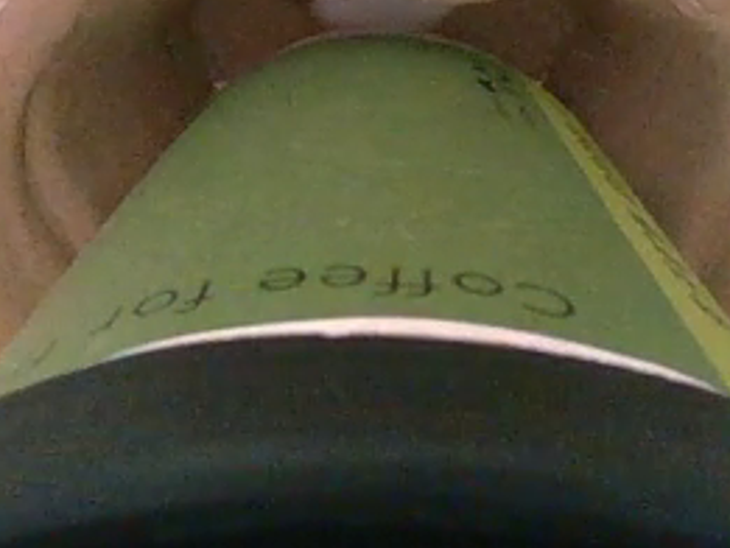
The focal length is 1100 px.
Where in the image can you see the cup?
(365, 222)

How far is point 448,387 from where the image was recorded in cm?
6.3

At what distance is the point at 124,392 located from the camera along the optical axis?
0.209 feet

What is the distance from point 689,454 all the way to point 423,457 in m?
0.015

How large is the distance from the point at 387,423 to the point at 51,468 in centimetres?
1.8

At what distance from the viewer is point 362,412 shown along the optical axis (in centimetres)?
6.1

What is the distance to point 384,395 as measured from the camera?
62 millimetres

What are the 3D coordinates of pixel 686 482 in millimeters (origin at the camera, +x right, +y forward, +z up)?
(17, 60, -11)

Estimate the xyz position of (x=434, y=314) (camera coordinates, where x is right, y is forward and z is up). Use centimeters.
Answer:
(0.5, 7.5, -0.3)

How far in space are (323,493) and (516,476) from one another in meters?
0.010

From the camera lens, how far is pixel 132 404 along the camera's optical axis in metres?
0.063

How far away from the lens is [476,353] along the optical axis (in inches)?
2.62

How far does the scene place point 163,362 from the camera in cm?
6.6

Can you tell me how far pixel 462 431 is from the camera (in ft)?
0.199
